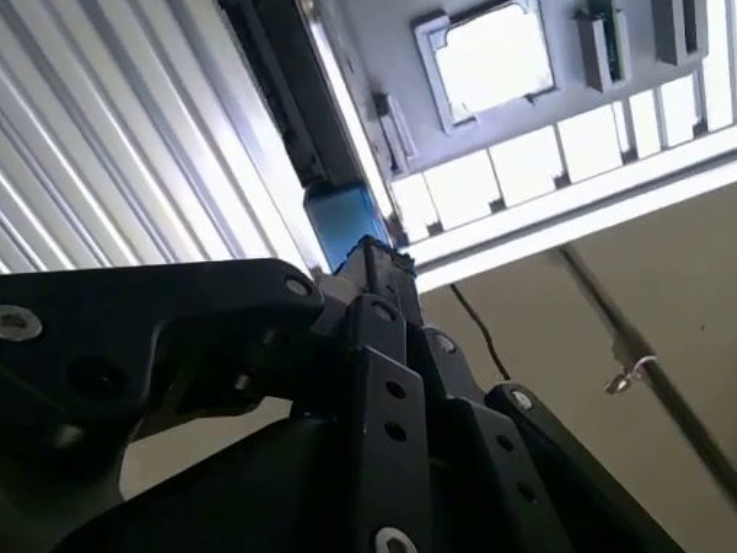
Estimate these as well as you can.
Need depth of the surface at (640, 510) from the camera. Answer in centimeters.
~9.8 centimeters.
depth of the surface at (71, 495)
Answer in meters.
~0.066 meters.
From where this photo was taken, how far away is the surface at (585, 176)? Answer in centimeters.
~33.8 centimeters.
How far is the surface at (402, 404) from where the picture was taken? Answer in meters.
~0.092 meters.
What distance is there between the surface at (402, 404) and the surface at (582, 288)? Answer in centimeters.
~56.0 centimeters.
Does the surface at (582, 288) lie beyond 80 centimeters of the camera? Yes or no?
No.
